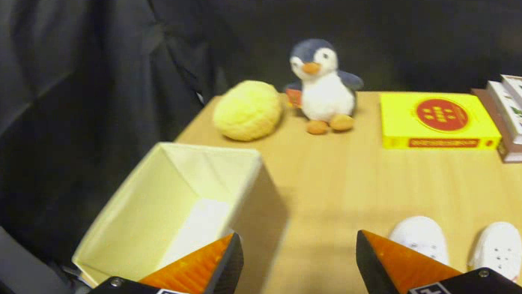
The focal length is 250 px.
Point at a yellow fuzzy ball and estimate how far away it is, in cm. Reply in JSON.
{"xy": [247, 112], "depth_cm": 50.6}
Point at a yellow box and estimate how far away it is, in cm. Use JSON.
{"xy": [431, 120], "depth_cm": 44.3}
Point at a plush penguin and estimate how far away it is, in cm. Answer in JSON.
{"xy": [327, 99], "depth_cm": 49.8}
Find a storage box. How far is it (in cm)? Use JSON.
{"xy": [198, 193], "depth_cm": 40.2}
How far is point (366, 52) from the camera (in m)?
0.65
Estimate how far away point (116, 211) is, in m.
0.27
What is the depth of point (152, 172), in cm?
33.8
